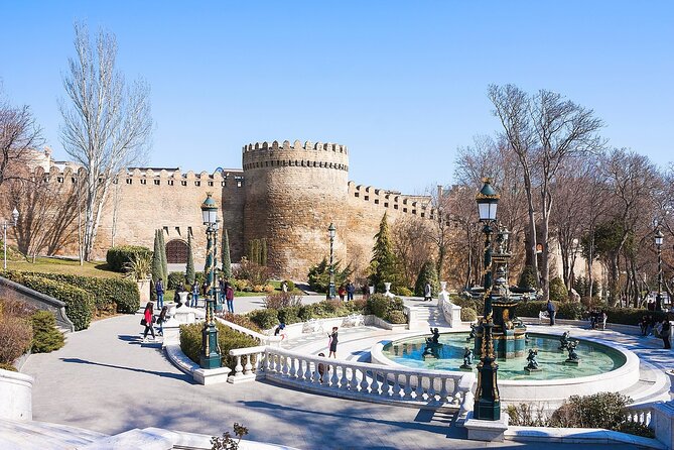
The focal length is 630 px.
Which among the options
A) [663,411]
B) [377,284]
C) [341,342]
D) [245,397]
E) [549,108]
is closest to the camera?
[663,411]

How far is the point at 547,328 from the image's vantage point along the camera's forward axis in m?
27.4

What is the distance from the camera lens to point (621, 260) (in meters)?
50.7

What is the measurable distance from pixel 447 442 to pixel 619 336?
19.4 metres

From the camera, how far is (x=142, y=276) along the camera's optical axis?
29359 mm

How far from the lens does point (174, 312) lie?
18734 mm

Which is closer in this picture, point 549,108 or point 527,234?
point 549,108

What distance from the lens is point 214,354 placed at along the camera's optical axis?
43.0 ft

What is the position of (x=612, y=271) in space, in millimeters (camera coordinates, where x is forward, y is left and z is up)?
(38750, -16913, -2881)

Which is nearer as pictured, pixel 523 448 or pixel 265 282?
pixel 523 448

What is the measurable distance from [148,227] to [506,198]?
24.5 m

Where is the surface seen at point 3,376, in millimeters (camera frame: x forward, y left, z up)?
(9133, 4833, -2198)

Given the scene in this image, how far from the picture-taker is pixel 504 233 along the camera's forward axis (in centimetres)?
2144

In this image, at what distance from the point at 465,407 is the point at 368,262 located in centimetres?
3608

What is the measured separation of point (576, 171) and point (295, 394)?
3512 cm

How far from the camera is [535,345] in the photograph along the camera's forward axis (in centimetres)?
2267

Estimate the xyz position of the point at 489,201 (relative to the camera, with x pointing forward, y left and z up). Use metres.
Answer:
(10.23, -2.47, 0.38)

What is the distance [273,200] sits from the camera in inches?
1711

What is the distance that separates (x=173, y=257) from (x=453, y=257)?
2088 cm

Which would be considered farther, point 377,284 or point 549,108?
point 377,284

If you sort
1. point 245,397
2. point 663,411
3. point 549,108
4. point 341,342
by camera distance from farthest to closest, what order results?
point 549,108 > point 341,342 > point 245,397 > point 663,411

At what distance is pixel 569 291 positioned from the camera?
36.3m

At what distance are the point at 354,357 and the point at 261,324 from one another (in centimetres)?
481
